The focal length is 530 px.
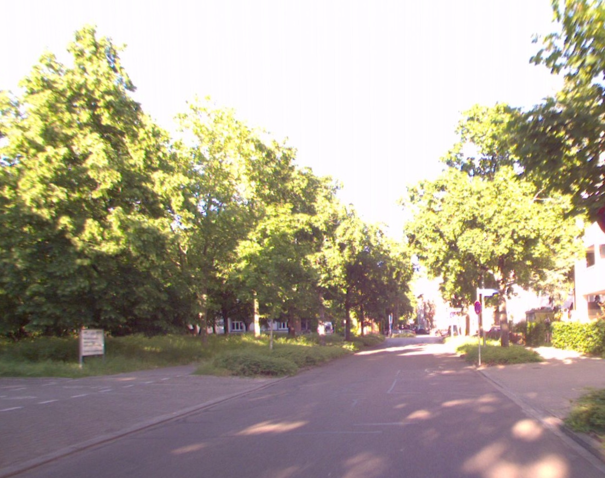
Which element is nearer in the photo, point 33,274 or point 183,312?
point 33,274

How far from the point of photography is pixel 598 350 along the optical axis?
2277 centimetres

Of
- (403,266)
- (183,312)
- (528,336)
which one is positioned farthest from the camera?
(403,266)

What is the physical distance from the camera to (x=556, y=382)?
41.9ft

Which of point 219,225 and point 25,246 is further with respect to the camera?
point 219,225

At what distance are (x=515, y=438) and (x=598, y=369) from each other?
11.1m

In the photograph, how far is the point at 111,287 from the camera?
20.7m

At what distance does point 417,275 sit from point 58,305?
90.1ft

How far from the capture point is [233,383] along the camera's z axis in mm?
16711

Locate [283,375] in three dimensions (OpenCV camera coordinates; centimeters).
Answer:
(-56, 483, 1907)

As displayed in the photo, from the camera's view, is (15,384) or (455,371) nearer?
(15,384)

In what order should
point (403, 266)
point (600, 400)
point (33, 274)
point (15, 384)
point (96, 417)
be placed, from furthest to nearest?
point (403, 266) > point (33, 274) > point (15, 384) > point (96, 417) > point (600, 400)

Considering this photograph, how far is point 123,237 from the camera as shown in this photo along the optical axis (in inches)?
827

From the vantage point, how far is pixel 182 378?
17.1m

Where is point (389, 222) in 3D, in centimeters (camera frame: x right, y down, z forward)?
(789, -141, 4660)

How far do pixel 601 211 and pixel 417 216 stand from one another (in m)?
15.9

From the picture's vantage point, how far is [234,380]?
17163 mm

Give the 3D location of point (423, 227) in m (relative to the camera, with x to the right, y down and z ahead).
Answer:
(4.89, -0.46, 20.77)

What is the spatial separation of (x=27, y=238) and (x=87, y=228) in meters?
1.72

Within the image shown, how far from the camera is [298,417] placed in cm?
956

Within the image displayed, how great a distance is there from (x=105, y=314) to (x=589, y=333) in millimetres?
19570

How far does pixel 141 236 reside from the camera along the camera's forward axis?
20.9 meters

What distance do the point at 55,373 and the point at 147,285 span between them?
5.54 metres
